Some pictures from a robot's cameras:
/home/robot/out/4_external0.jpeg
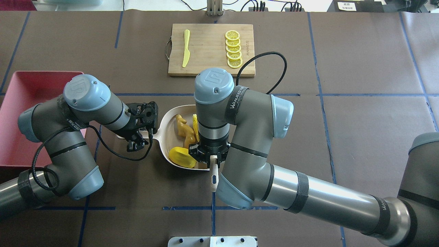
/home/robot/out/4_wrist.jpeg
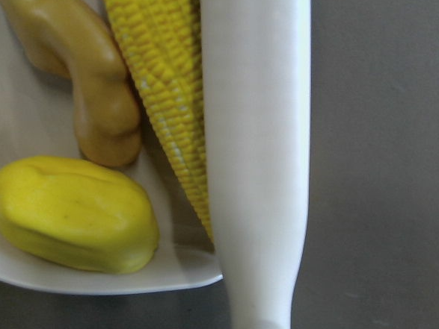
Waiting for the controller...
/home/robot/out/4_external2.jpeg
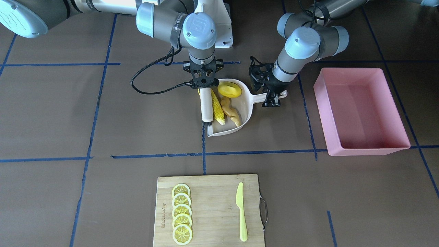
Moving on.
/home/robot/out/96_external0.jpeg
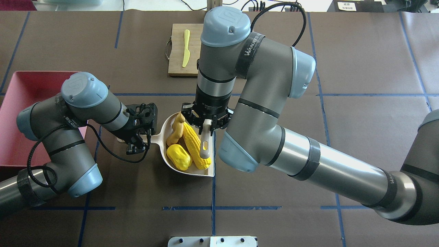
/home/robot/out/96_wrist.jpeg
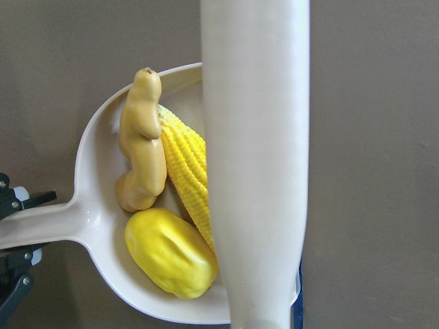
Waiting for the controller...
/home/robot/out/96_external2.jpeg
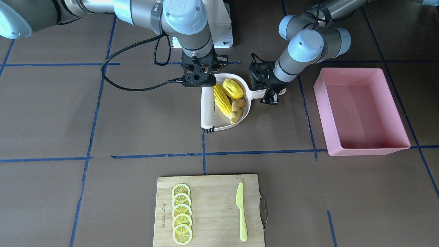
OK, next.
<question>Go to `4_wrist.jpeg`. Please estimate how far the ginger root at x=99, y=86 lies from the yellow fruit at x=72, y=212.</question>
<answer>approx. 6.5 centimeters</answer>
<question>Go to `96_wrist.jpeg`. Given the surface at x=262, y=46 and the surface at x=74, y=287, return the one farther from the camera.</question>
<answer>the surface at x=74, y=287</answer>
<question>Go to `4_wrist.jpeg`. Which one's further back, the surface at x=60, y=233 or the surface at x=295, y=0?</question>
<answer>the surface at x=60, y=233</answer>
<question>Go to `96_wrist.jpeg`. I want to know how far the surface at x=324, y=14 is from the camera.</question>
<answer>approx. 27.6 centimeters</answer>
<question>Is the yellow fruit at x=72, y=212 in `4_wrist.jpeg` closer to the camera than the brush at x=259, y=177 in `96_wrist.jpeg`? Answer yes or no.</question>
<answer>no</answer>
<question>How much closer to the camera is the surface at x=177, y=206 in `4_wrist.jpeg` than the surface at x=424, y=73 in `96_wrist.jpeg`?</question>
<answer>5.4 centimeters</answer>
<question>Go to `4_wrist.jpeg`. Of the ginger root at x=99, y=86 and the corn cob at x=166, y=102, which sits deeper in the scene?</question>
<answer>the ginger root</answer>
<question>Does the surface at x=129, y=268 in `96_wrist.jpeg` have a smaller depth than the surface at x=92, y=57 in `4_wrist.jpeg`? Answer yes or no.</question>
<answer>no</answer>
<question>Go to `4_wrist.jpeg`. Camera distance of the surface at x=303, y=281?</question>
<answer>approx. 24.0 centimeters</answer>
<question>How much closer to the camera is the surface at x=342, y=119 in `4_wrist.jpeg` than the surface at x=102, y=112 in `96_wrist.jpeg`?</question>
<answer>8.4 centimeters</answer>
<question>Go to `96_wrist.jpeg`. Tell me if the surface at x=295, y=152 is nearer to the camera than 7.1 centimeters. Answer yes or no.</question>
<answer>no</answer>
